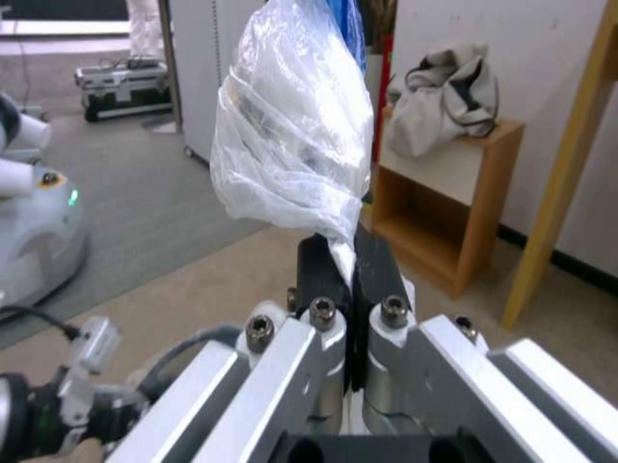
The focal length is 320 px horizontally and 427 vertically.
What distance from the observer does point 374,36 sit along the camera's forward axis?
2.03 meters

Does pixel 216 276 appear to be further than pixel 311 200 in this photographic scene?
Yes

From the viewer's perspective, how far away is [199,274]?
1142 mm

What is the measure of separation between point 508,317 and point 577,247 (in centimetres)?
45.2

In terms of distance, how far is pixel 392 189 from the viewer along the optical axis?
1.30 metres

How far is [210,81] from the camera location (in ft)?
5.07

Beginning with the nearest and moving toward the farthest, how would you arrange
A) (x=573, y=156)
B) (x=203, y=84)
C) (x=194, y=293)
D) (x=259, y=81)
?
(x=259, y=81) → (x=573, y=156) → (x=194, y=293) → (x=203, y=84)

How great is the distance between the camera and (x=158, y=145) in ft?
7.00

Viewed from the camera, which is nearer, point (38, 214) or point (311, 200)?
point (311, 200)

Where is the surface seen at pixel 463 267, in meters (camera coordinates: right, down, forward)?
(0.514, 0.087, 1.056)

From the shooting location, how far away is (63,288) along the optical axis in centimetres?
106.7

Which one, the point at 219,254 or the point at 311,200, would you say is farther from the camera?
the point at 219,254

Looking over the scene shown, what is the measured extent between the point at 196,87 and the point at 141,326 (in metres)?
1.08

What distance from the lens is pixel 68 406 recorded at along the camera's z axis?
0.30 metres

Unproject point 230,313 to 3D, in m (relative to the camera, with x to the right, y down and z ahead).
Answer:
(-0.264, 0.196, 1.017)

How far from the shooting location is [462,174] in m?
0.97

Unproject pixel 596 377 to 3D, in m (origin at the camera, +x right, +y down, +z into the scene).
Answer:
(0.809, 0.307, 0.892)

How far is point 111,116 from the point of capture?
246.2cm

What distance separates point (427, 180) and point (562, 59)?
25.39 inches

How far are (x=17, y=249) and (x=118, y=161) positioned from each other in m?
1.09

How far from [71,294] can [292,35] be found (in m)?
1.25

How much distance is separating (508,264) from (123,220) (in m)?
1.67

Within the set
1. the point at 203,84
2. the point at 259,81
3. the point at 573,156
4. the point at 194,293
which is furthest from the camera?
the point at 203,84
